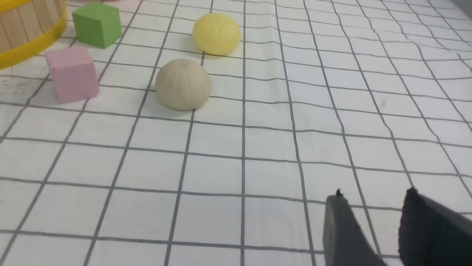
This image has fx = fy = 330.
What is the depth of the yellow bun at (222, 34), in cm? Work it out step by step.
True size ≈ 5.7 cm
Opposite edges: (192, 31), (241, 37)
Size in pixels = sqrt((241 - 192)^2 + (37 - 31)^2) = 49 px
Depth = focal length * true size / size in pixels = 330 * 5.7 / 49 = 38.4 cm
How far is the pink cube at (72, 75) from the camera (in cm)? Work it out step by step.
True size ≈ 4.8 cm
Opposite edges: (66, 48), (79, 100)
Size in pixels = sqrt((79 - 66)^2 + (100 - 48)^2) = 54 px
Depth = focal length * true size / size in pixels = 330 * 4.8 / 54 = 29.3 cm
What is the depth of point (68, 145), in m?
0.28
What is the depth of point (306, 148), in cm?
30.8
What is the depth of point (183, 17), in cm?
45.8
